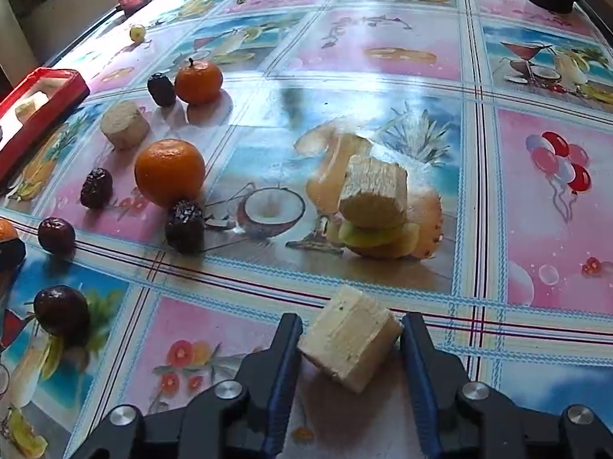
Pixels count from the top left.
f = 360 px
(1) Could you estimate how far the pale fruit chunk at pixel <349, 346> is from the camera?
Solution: around 3.9 in
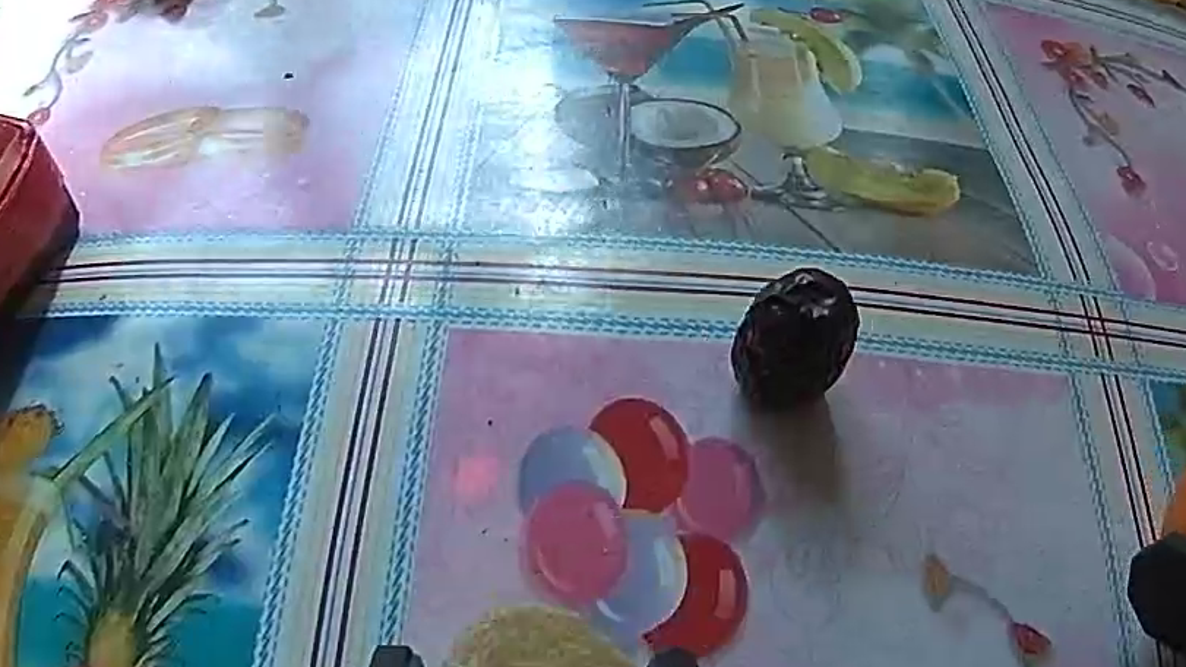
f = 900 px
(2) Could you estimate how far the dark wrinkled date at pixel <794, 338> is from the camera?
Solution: around 5.2 in
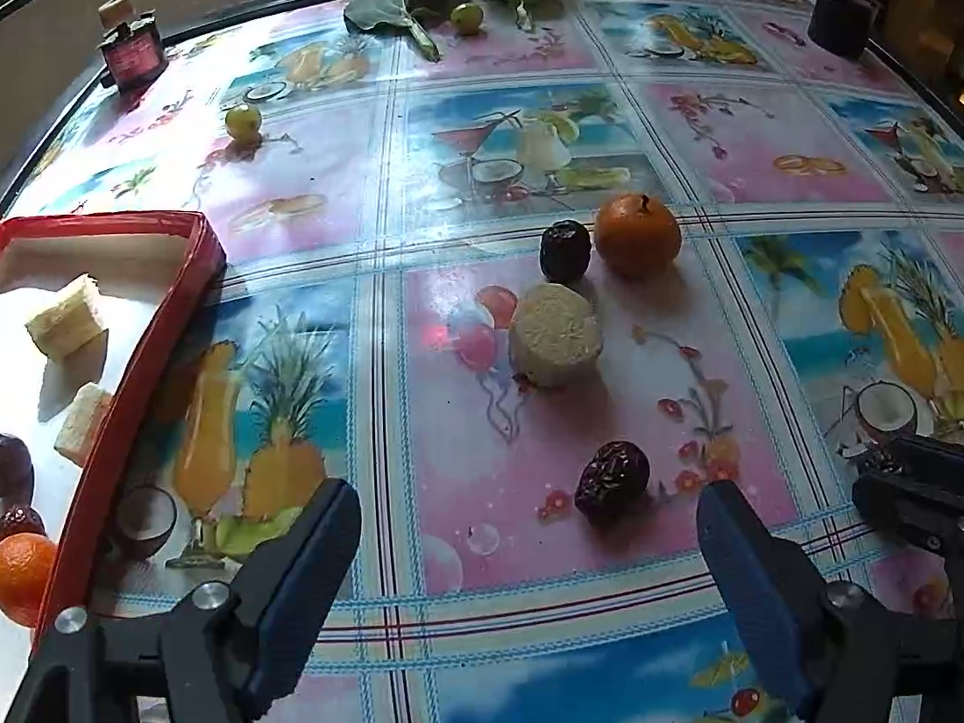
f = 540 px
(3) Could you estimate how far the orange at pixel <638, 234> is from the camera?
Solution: around 7.6 in
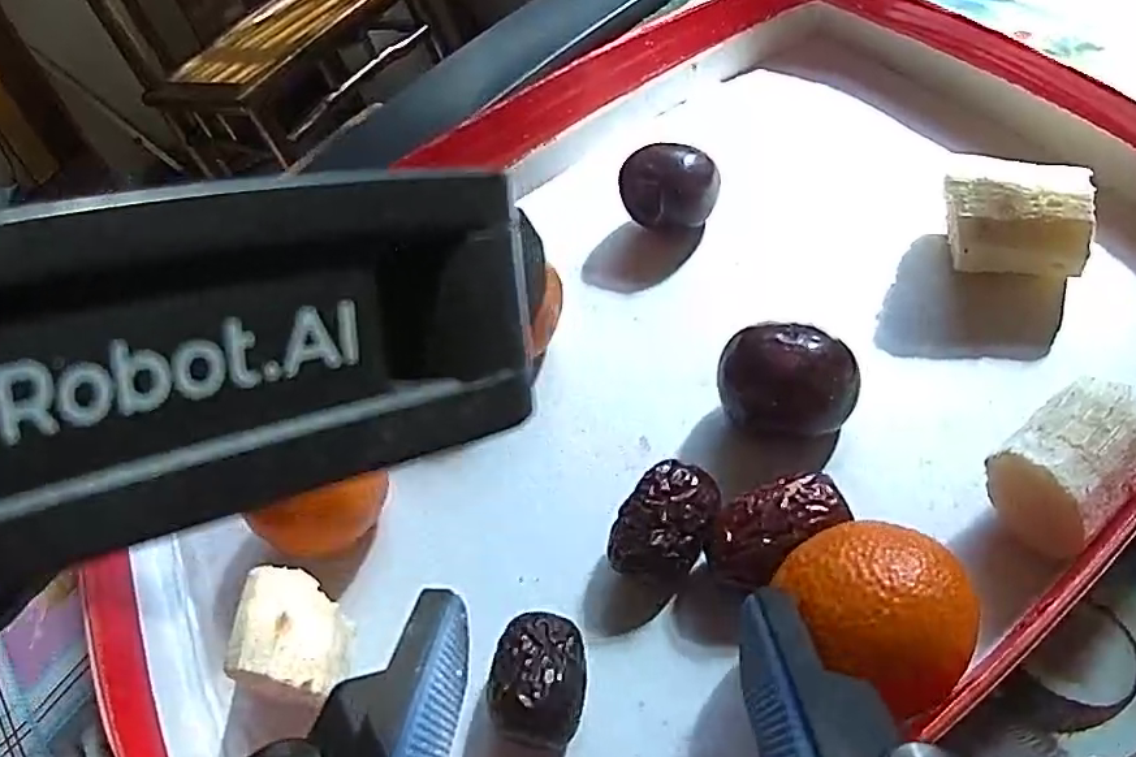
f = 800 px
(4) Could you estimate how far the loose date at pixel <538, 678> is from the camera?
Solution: around 5.4 in
